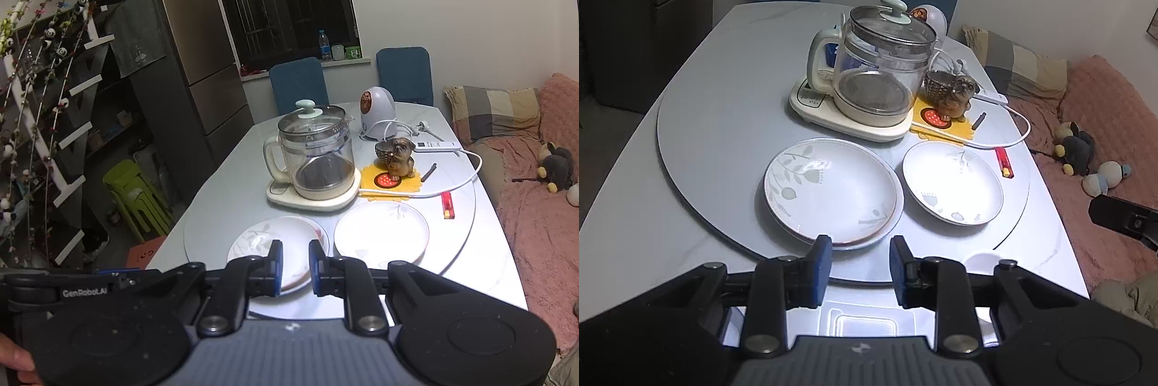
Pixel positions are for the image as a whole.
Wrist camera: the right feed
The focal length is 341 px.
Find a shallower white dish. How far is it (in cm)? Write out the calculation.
Position in the image: (953, 183)
Edges: (907, 152), (997, 214)
Span in the image = √((997 − 907)² + (214 − 152)²) = 109 px
True span ≈ 18.5 cm
Depth = focal length × true span / span in the image = 341 × 18.5 / 109 = 57.9 cm
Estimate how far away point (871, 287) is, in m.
0.44
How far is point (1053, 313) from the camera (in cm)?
6.5
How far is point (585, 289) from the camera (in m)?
0.32
